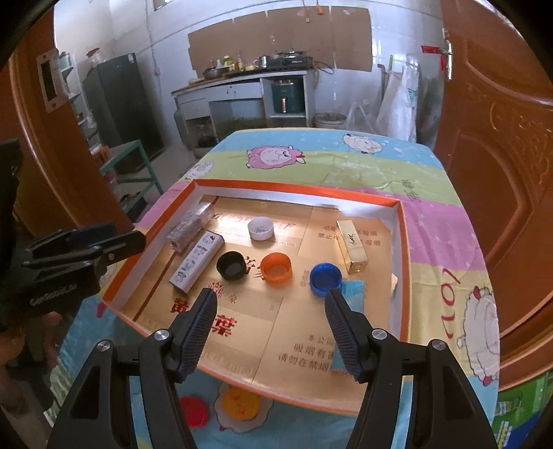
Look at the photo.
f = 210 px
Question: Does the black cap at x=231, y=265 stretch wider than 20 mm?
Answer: yes

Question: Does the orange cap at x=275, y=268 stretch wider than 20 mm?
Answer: yes

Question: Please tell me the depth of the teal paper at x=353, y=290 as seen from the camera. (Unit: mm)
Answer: 175 mm

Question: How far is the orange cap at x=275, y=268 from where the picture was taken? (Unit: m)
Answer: 0.213 m

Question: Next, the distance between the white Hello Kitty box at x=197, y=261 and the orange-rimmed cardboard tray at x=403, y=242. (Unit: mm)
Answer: 219 mm

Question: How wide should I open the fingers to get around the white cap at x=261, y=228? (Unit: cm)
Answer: 3.0 cm

